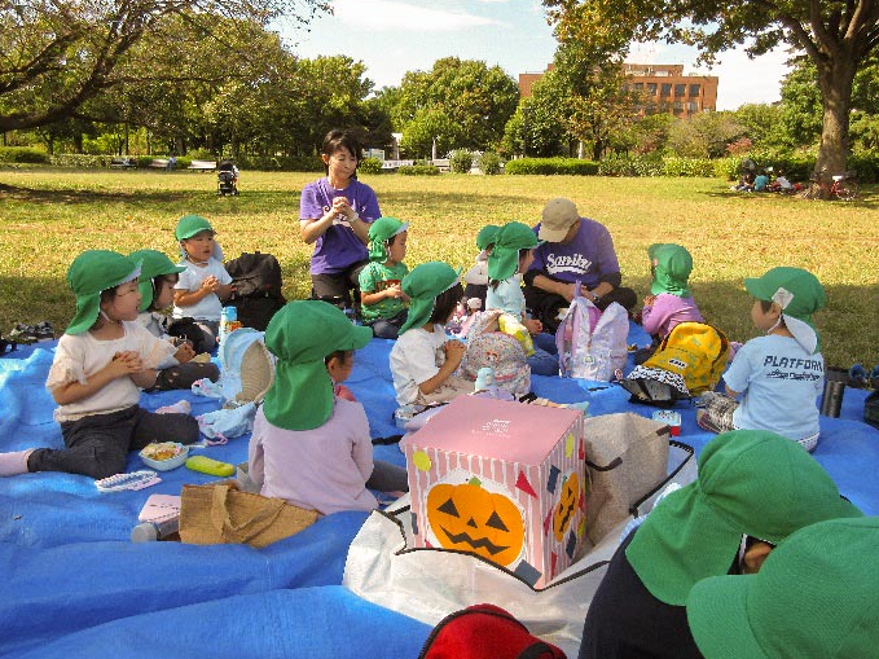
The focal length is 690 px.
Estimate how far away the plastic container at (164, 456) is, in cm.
347.5
